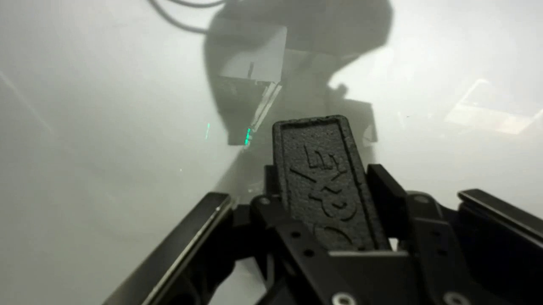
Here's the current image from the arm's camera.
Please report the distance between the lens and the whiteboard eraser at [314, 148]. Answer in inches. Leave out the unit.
6.8
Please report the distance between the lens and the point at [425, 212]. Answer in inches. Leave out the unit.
4.6
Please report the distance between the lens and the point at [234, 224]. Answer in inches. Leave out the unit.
4.6
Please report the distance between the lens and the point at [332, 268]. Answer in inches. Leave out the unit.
3.1
